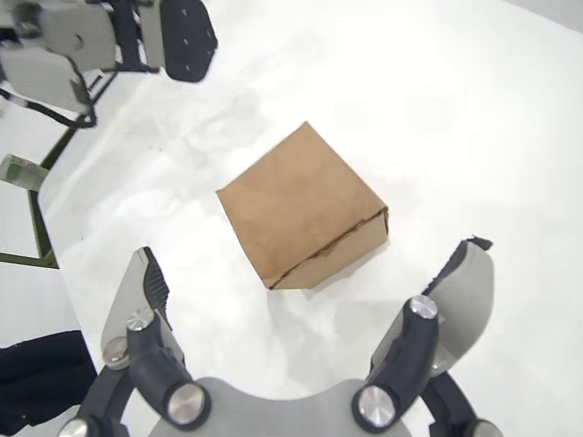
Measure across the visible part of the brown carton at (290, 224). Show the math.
True size: about 8.1 cm
Opposite edges: (248, 258), (355, 173)
Size in pixels = sqrt((355 - 248)^2 + (258 - 173)^2) = 137 px
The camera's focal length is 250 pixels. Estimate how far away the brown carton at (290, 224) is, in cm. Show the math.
Depth = focal length * true size / size in pixels = 250 * 8.1 / 137 = 14.8 cm
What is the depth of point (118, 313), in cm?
8.4
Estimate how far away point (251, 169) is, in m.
0.17
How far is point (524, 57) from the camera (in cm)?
19.5
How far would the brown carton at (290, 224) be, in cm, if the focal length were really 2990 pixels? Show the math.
Depth = focal length * true size / size in pixels = 2990 * 8.1 / 137 = 176.8 cm
